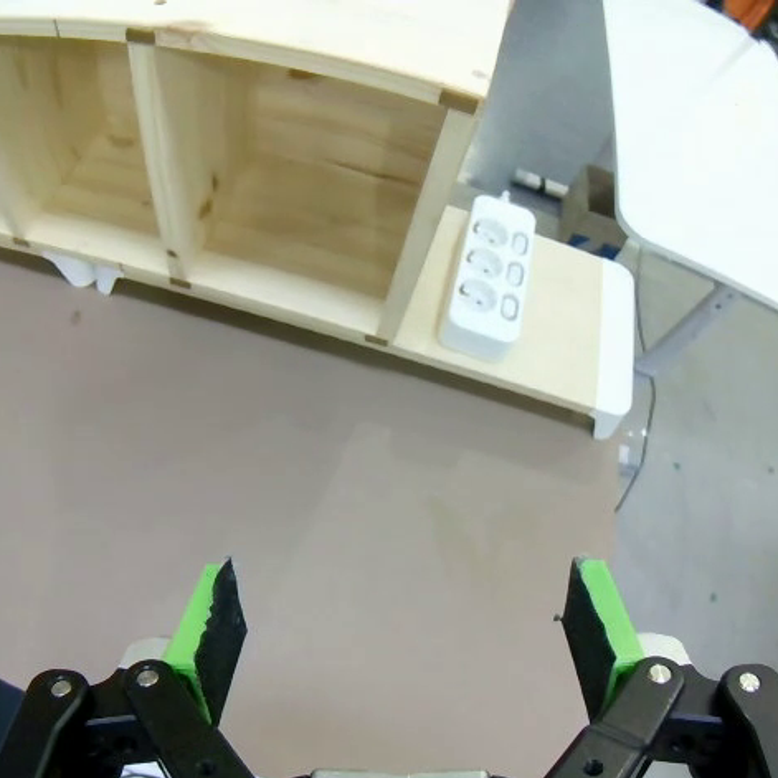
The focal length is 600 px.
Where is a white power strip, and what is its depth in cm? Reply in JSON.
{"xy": [484, 306], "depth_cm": 53.5}
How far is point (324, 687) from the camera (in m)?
0.47
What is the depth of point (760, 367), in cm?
191.8
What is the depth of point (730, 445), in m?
1.75
